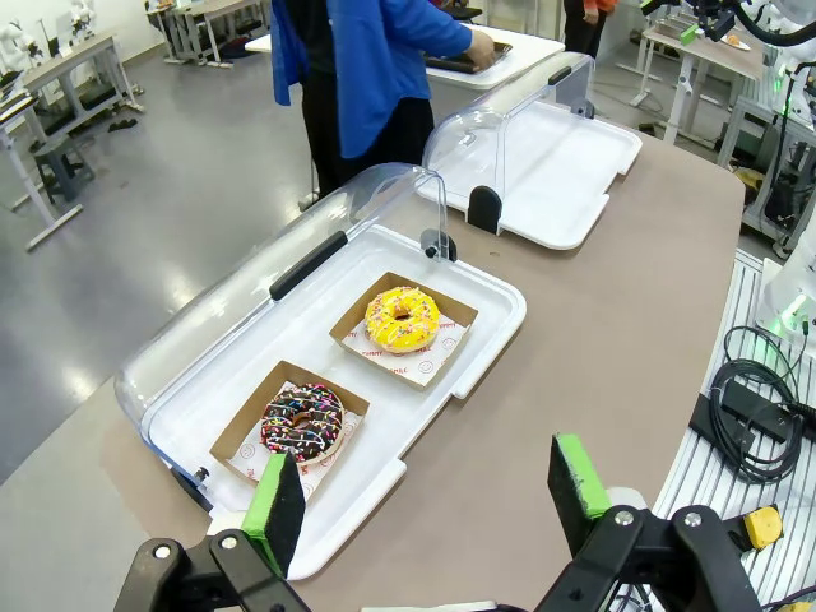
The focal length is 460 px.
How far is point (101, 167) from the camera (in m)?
2.691
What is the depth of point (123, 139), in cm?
292.6
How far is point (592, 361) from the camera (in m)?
0.556
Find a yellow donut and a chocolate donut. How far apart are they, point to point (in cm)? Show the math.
Yellow donut: at (403, 315), depth ≈ 58.3 cm
Chocolate donut: at (301, 426), depth ≈ 47.3 cm
Difference in the image plane ≈ 15.9 cm
Depth difference = 58.3 - 47.3 = 11.0 cm
Straight-line distance = √(difference in the image plane² + depth difference²) = √(15.9² + 11.0²) = 19.3 cm
